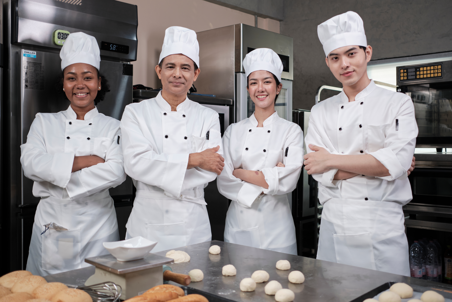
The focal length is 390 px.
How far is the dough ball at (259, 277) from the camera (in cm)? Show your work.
Opposite edges: (250, 276), (269, 276)
True size ≈ 5.8 cm
Size in pixels = 269 - 250 = 19 px
Distance = focal length · true size / size in pixels = 390 · 5.8 / 19 = 119.1 cm
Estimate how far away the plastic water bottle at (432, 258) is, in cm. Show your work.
Opposite edges: (432, 241), (432, 280)
True size ≈ 26.3 cm
Size in pixels = 280 - 241 = 39 px
Distance = focal length · true size / size in pixels = 390 · 26.3 / 39 = 263.0 cm
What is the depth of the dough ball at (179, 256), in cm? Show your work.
Opposite edges: (165, 255), (190, 257)
True size ≈ 9.2 cm
Size in pixels = √((190 - 165)² + (257 - 255)²) = 25 px
Distance = focal length · true size / size in pixels = 390 · 9.2 / 25 = 143.5 cm
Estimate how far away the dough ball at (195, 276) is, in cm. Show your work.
Opposite edges: (188, 274), (203, 274)
True size ≈ 4.8 cm
Size in pixels = 203 - 188 = 15 px
Distance = focal length · true size / size in pixels = 390 · 4.8 / 15 = 124.8 cm
